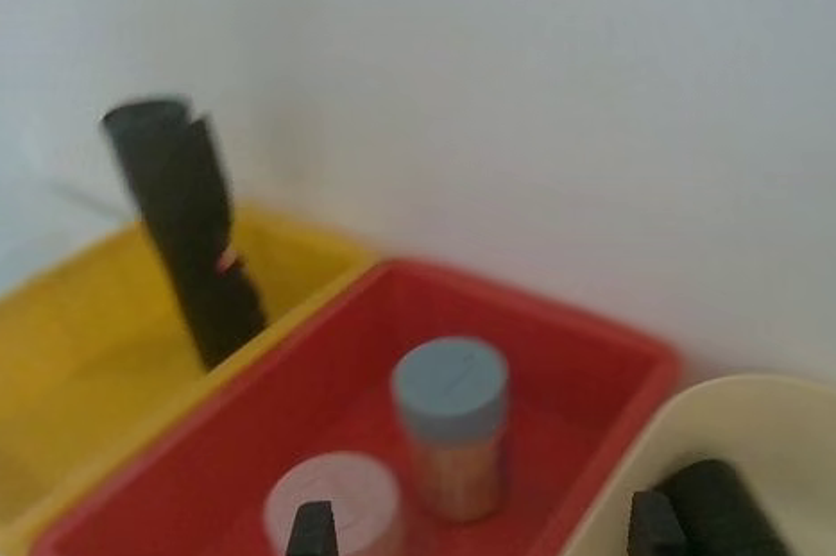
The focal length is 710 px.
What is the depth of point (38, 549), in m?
0.296
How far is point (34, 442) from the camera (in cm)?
44.6
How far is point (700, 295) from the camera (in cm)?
33.1
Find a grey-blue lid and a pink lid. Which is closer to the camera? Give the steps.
Grey-blue lid: pixel (452, 381), depth ≈ 32.6 cm
Pink lid: pixel (348, 480), depth ≈ 28.5 cm
Depths: 28.5 < 32.6
Answer: pink lid
